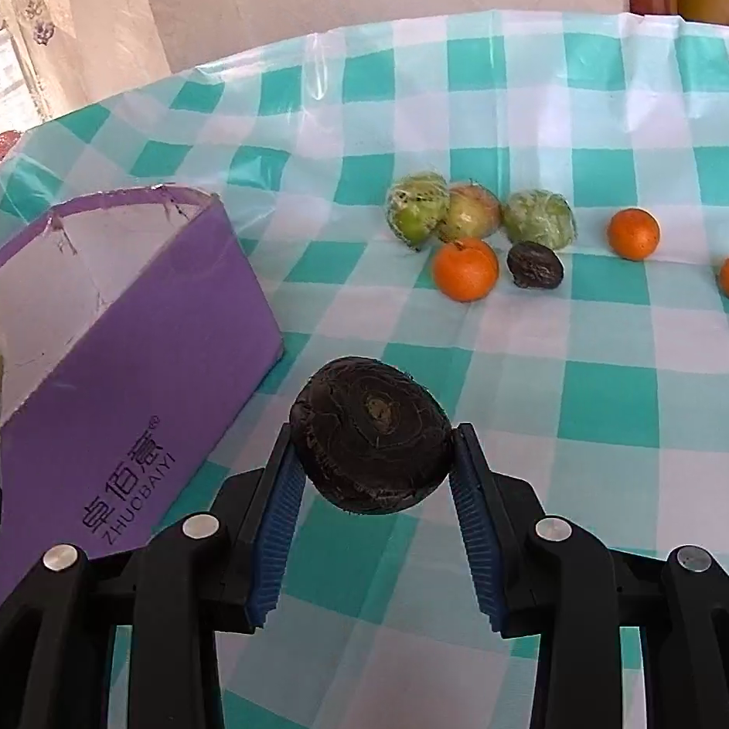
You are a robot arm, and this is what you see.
Prompt: Ignore everything else; how wide is the dark round fruit near (371, 437)?
A: 7.6 centimetres B: 14.2 centimetres C: 4.1 centimetres
Response: C: 4.1 centimetres

Prompt: Find the distance between the dark wrinkled fruit near (534, 267) and the camera.
A: 30.4 centimetres B: 65.1 centimetres
Response: A: 30.4 centimetres

Prompt: Tell me which of the dark round fruit near (371, 437) and the purple box is more distant from the lens.
A: the dark round fruit B: the purple box
Response: B: the purple box

